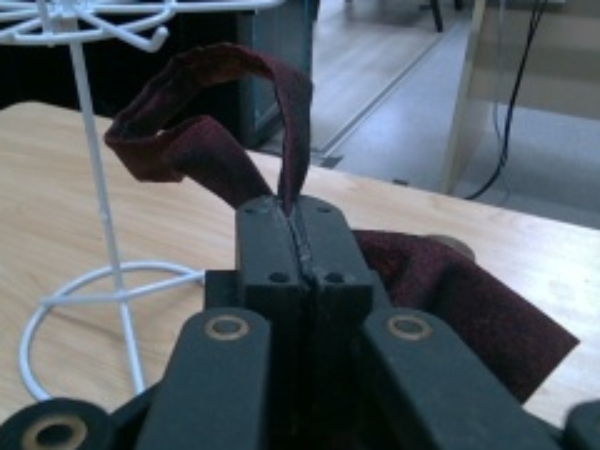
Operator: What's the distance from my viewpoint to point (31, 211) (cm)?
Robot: About 45.7 cm from the camera.
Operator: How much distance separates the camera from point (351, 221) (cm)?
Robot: It's roughly 45.6 cm from the lens.
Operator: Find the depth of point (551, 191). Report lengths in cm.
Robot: Close to 173.0 cm.
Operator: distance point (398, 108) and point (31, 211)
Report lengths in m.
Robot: About 1.958 m.
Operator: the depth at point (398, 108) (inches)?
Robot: Its depth is about 88.7 in.
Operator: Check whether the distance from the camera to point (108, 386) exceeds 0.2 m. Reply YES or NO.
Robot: YES.
